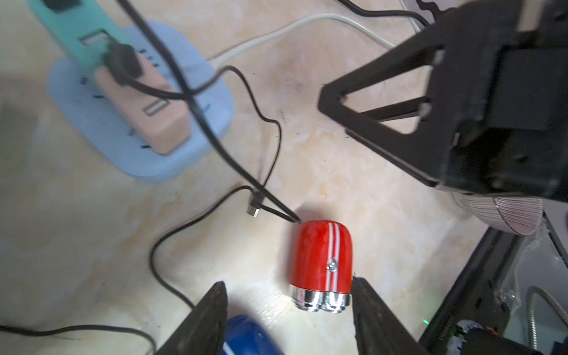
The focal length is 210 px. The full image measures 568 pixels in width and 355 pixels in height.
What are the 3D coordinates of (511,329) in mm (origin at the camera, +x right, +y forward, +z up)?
(312, 287, -195)

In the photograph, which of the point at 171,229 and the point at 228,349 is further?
the point at 171,229

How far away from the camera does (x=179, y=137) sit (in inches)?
5.30

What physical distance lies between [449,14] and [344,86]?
0.169 ft

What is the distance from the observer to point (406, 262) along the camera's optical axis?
249 mm

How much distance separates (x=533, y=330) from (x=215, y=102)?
50.4 centimetres

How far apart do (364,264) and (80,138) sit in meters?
0.274

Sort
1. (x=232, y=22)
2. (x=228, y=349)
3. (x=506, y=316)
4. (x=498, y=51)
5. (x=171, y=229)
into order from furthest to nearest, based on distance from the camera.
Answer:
(x=506, y=316) → (x=232, y=22) → (x=171, y=229) → (x=228, y=349) → (x=498, y=51)

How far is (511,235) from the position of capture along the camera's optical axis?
0.325 metres

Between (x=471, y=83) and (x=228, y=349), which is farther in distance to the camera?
(x=228, y=349)

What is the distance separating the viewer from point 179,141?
141 mm

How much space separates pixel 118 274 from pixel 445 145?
210mm

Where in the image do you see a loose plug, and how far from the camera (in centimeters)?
[254,209], 19.5 centimeters

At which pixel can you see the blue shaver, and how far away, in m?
[250, 346], 0.150 m

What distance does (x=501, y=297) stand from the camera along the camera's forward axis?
0.279 meters

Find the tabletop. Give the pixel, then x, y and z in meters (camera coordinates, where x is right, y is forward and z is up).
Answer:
(375, 195), at (0.109, 0.249, -0.020)

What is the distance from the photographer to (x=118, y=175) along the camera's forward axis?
0.164m

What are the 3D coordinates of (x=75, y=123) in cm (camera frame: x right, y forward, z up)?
(-13.3, 13.6, 3.2)

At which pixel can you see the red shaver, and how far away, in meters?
[321,264], 0.176 meters

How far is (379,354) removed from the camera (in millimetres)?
64

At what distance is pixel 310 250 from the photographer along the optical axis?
0.596 ft
